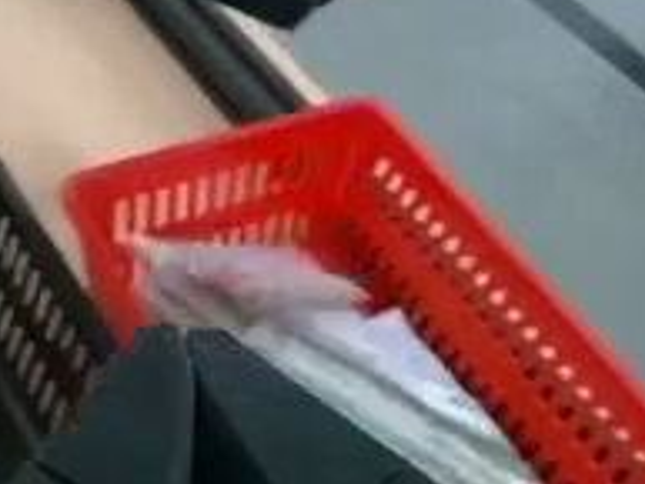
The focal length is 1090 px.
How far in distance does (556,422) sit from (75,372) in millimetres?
133

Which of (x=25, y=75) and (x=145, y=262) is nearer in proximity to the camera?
(x=145, y=262)

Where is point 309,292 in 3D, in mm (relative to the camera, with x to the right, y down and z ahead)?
(-6, 15, 345)

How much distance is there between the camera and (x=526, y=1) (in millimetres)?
2020

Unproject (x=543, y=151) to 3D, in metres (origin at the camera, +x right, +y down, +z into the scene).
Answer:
(0.321, -0.139, 1.750)

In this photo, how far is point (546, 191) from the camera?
5.555 ft

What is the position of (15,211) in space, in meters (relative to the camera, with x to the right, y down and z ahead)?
(-0.085, -0.008, 0.293)

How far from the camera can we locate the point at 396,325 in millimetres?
345

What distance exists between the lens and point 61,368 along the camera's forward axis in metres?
0.290

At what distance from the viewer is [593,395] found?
313 mm

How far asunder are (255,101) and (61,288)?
145mm

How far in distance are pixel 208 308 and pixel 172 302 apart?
0.015m

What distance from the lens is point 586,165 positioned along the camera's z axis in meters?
1.757

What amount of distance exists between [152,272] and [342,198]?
0.086 metres

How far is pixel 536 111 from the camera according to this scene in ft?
5.964

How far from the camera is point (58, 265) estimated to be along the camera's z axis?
0.932 ft

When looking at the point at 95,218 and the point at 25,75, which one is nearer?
the point at 95,218

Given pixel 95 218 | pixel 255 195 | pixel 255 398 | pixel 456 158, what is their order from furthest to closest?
pixel 456 158, pixel 255 195, pixel 95 218, pixel 255 398

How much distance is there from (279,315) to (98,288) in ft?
0.213

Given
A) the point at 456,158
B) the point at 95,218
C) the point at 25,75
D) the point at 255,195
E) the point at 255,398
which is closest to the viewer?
the point at 255,398

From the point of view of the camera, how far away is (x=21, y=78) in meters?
0.407

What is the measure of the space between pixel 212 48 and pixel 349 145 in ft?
0.304
